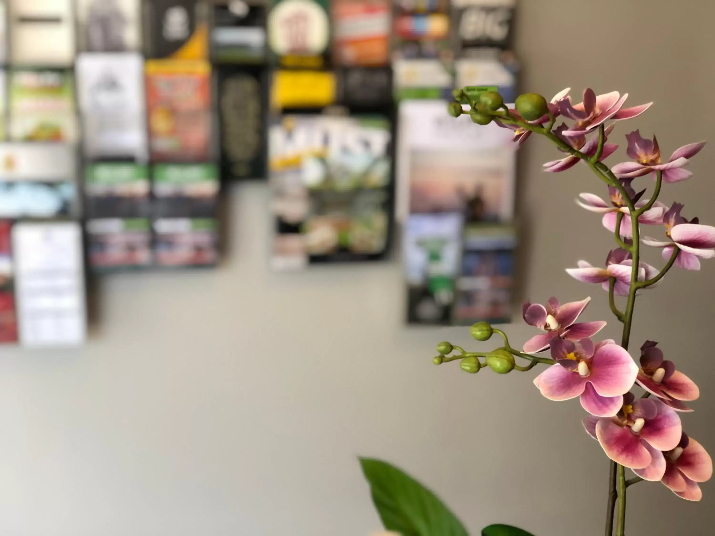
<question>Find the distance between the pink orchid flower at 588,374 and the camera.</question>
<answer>77.0 cm.</answer>
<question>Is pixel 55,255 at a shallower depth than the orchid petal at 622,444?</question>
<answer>No.</answer>
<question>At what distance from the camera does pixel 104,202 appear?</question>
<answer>115.3 cm.</answer>
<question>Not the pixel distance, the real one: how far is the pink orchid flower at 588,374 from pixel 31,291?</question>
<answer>65.1 cm.</answer>
